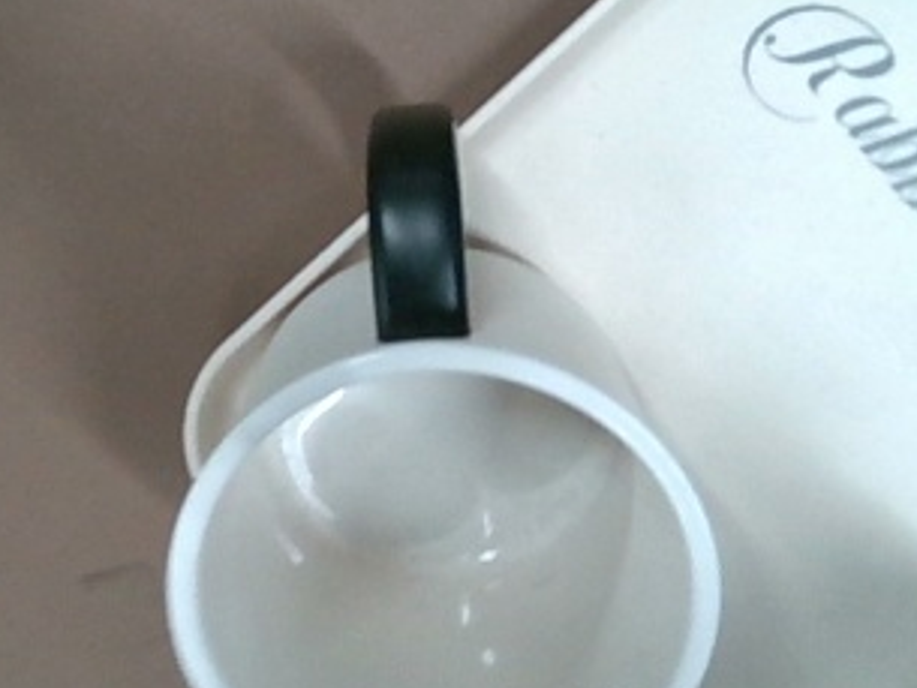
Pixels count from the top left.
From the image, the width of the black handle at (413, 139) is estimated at 0.015 meters.
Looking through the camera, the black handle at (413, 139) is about 0.195 meters away.
